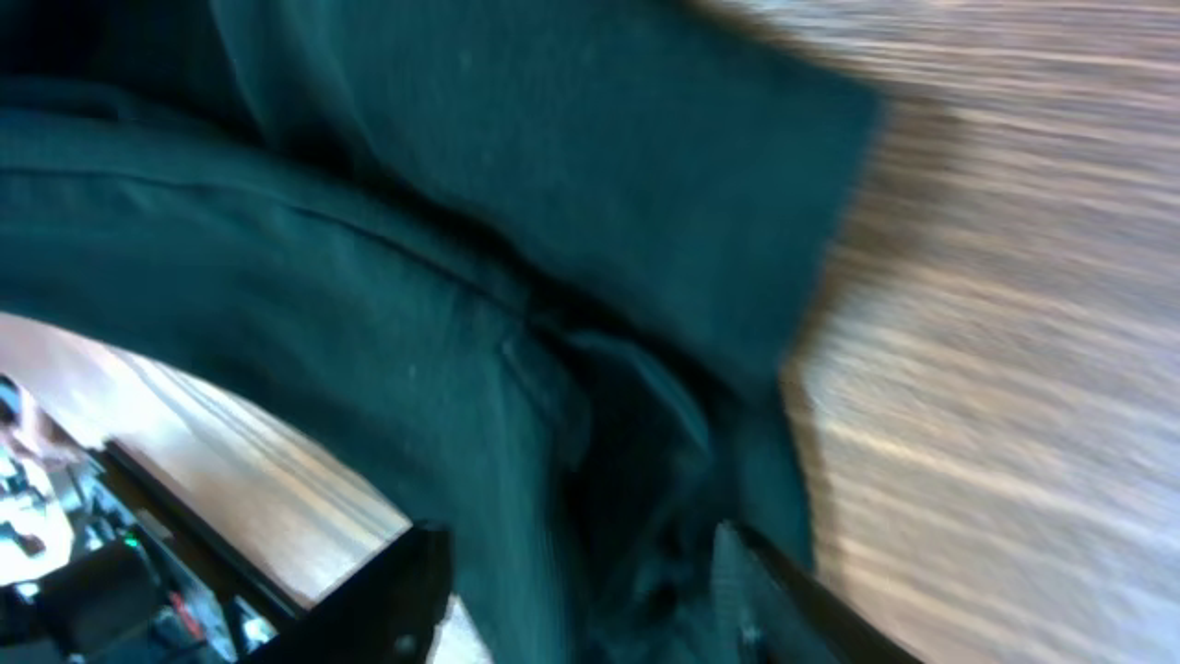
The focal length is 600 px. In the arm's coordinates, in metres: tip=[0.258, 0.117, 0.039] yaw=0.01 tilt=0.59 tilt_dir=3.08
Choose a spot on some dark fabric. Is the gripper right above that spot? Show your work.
Dark fabric: at (509, 321)
Going straight down, the gripper lands at: (699, 427)
Gap right in the picture ≈ -0.049 m
Gap up in the picture ≈ 0.014 m
Picture right, in the arm's axes = (cos(yaw), sin(yaw)) = (cos(0.01), sin(0.01)) = (1.000, 0.010)
Picture up, in the arm's axes = (-sin(yaw), cos(yaw)) = (-0.010, 1.000)
Move = gap right · picture right + gap up · picture up = -0.049 · (1.000, 0.010) + 0.014 · (-0.010, 1.000) = (-0.049, 0.014) m
Goal = tip + move = (0.258, 0.117) + (-0.049, 0.014) = (0.209, 0.131) m
Length of the move = √((-0.049)² + 0.014²) = 0.051 m
Lined up (within 0.02 m)? 0.051 ≥ 0.02, so no
